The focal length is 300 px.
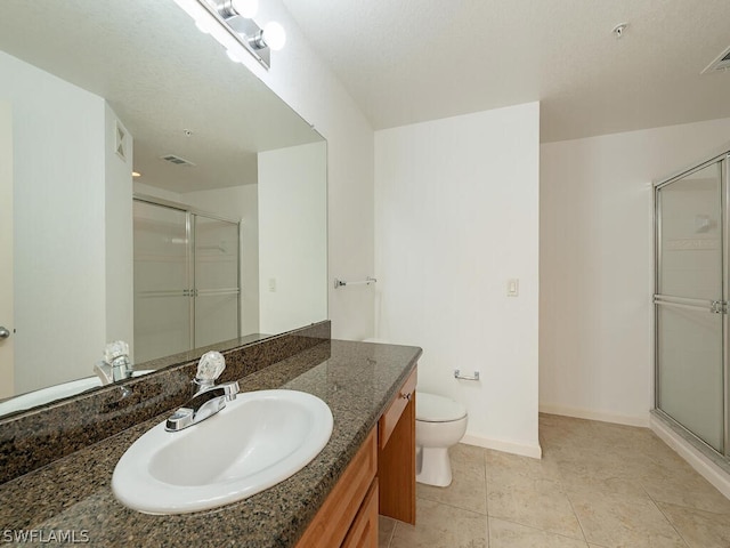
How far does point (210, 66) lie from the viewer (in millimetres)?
952

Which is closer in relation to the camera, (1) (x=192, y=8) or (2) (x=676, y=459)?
(1) (x=192, y=8)

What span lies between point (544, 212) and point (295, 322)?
2.29m

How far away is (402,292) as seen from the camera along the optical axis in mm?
2307

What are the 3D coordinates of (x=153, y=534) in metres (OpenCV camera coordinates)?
(-0.27, 0.34, 0.39)

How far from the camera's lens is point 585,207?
7.99 feet

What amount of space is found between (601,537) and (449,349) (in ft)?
3.70

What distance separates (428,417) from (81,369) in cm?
148

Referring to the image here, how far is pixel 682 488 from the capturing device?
162 cm

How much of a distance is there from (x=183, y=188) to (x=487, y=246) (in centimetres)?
182

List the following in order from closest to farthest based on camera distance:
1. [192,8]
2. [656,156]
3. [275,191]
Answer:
1. [192,8]
2. [275,191]
3. [656,156]

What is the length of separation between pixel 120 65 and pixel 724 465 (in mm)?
3097

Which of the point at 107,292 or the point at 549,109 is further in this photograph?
the point at 549,109

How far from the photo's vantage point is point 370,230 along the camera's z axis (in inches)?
89.5

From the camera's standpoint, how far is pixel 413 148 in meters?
2.26

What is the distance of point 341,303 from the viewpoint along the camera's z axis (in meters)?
1.82

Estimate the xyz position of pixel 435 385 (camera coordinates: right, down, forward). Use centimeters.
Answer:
(51, 81, 219)

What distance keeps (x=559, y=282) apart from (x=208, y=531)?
2810 mm

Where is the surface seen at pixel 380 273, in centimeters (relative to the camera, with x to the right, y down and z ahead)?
(12, 0, 236)

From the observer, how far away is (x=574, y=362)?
248 centimetres

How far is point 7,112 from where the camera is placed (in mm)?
529

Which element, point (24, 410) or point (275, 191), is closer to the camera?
point (24, 410)

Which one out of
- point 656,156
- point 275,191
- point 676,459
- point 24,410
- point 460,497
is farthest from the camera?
point 656,156
